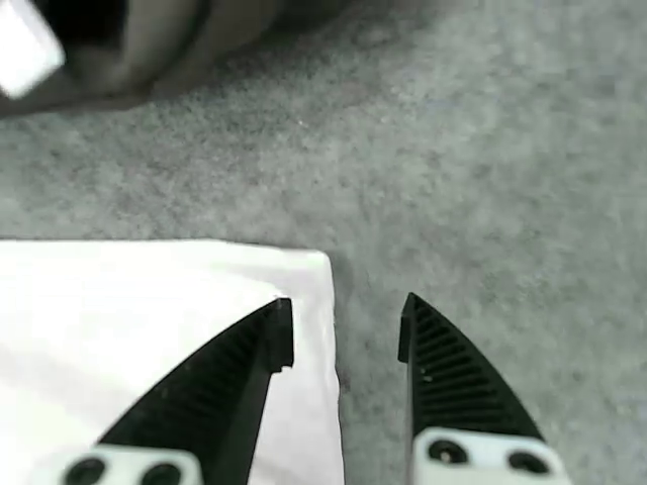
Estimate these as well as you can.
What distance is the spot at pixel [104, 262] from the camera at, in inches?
6.3 inches
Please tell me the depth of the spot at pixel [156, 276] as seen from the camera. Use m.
0.164 meters
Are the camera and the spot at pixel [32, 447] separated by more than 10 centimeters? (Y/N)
Y
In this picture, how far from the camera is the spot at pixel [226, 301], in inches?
6.7 inches
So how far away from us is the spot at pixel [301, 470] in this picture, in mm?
205 millimeters
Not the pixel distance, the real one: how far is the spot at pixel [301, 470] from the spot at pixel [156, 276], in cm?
11.0 centimeters
